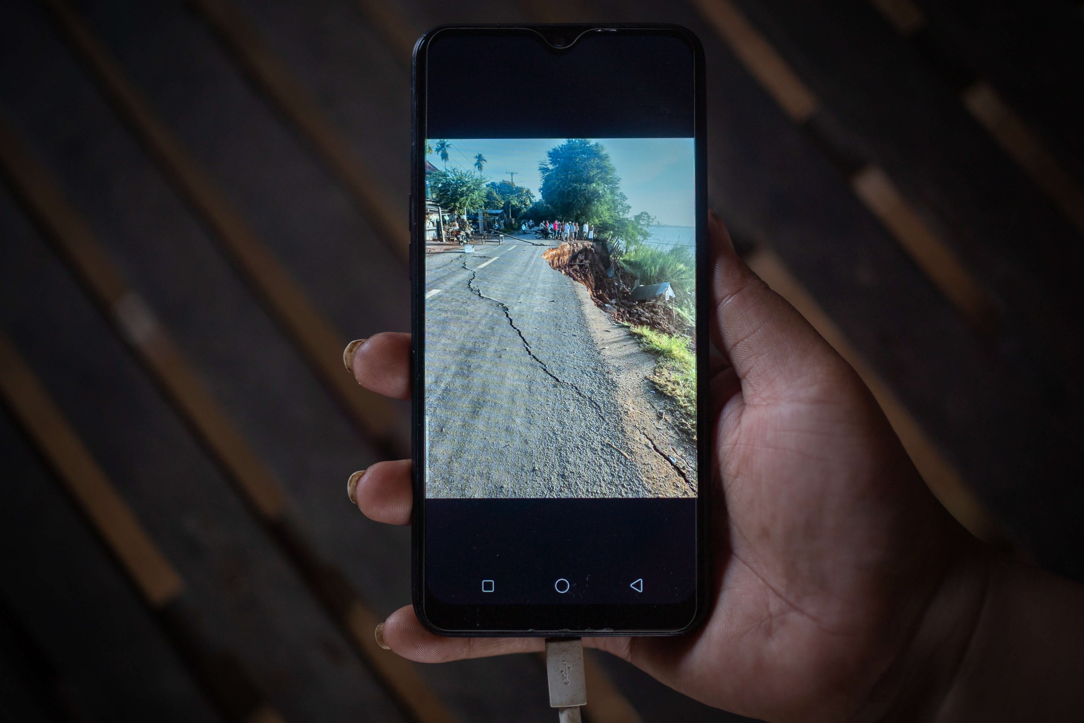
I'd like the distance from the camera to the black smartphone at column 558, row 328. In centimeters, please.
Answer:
19.1 cm
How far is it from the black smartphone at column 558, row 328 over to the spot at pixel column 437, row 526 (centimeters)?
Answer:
6.3 cm
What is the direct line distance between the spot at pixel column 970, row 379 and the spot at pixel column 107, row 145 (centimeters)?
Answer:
32.6 cm
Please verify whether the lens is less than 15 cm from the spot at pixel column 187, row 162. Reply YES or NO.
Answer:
NO
